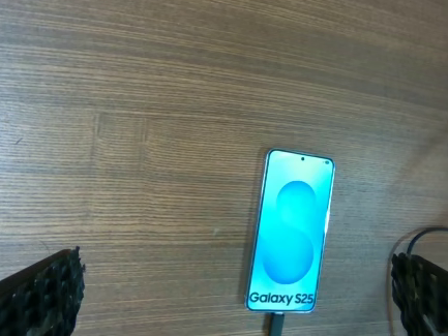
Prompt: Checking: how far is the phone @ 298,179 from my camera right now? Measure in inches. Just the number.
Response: 12.2

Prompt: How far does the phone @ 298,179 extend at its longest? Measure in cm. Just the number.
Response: 14.4

